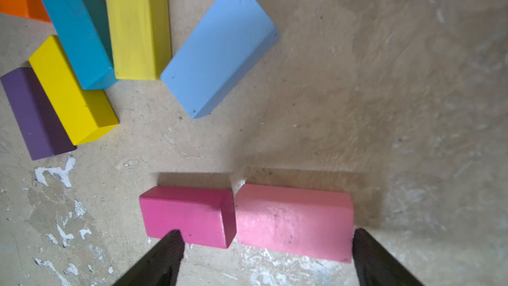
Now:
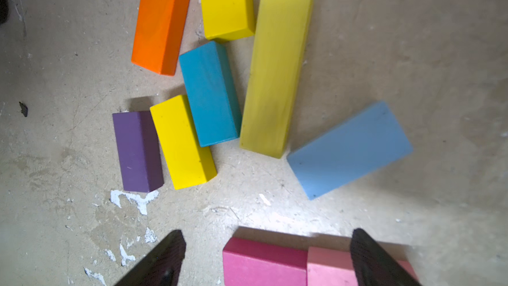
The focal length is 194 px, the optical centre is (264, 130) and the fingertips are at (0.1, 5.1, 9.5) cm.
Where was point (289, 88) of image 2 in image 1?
out of view
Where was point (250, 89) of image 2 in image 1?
[109, 5]
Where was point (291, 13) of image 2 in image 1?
out of view
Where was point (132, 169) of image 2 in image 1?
[33, 134]
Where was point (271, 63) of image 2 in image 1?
out of view
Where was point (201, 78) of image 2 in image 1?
[64, 9]
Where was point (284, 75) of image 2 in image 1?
out of view
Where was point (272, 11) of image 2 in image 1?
out of view
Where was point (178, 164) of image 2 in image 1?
[68, 115]
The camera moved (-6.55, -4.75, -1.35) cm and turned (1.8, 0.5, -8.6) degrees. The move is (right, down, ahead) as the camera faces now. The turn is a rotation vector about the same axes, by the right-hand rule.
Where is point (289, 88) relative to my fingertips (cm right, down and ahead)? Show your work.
Same point in image 1: out of view, so can't triangulate
Depth by eye ≈ 11.2 cm
Right of the camera ≈ 1.4 cm
Down from the camera ≈ -2.2 cm
From the fingertips = (right, down, depth) - fingertips = (1.4, -2.2, 11.2) - (0.1, 5.1, 9.5) = (1.3, -7.3, 1.7) cm
If I closed now, would that point be between the fingertips? no
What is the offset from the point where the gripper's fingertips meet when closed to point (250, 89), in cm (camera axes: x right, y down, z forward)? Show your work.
Same point in image 1: (109, 5)
Lens distortion: small
With the camera's turn undone = (109, 5) rotated by (-1.8, -0.5, 8.6) degrees = (129, -9)
Disparity in x = 129 - 250 = -121 px
Pixels from centre = 129 - 264 = -135 px
Depth = (focal length × move right - pixels from centre × move ahead) / disparity = (194 × (-6.55) - (-135) × (-1.35)) / (-121) = (-1270.7 - 182.25) / (-121) = -1452.95 / (-121) = 12.0 cm
Right of the camera ≈ -0.9 cm
Down from the camera ≈ -2.3 cm
From the fingertips = (right, down, depth) - fingertips = (-0.9, -2.3, 12.0) - (0.1, 5.1, 9.5) = (-1.0, -7.4, 2.5) cm
If I closed now, would that point be between the fingertips? no
